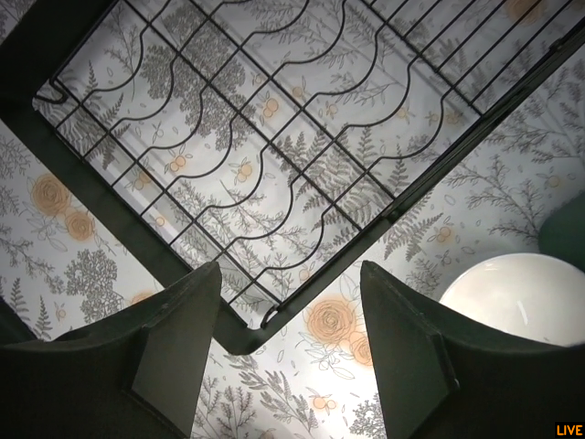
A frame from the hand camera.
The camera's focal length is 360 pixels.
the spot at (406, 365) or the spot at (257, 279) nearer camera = The spot at (406, 365)
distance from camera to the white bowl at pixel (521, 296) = 29.5 cm
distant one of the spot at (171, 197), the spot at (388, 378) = The spot at (171, 197)
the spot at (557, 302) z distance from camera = 27.8 cm
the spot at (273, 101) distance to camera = 30.8 cm
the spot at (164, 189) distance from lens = 31.6 cm
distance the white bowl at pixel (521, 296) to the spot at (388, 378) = 24.9 cm
